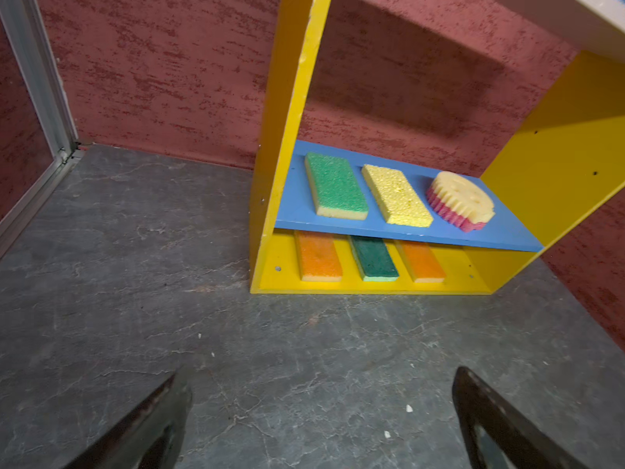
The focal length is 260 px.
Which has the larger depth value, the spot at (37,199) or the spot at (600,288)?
The spot at (600,288)
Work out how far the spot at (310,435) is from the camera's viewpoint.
About 11.9 inches
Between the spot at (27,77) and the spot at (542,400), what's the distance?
About 37.9 inches
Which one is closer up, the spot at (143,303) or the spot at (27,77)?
The spot at (143,303)
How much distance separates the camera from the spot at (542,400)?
About 16.5 inches
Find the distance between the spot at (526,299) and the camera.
About 23.0 inches
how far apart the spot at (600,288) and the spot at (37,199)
About 47.6 inches
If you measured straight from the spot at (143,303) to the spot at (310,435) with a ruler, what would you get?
About 10.1 inches
